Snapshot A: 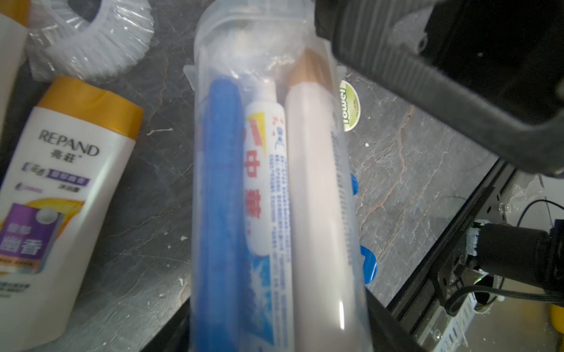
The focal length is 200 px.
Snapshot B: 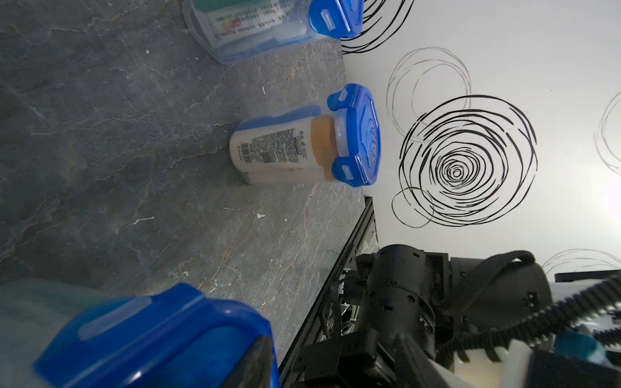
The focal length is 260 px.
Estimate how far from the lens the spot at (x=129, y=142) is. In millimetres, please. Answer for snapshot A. 109 mm
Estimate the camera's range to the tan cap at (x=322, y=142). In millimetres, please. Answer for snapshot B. 227 mm
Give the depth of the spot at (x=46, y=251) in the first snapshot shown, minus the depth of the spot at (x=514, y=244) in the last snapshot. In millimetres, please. -551 mm
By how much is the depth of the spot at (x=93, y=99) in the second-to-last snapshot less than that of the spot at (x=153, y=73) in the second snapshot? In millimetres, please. 121 mm
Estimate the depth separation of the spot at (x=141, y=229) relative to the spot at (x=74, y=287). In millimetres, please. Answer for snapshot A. 26 mm
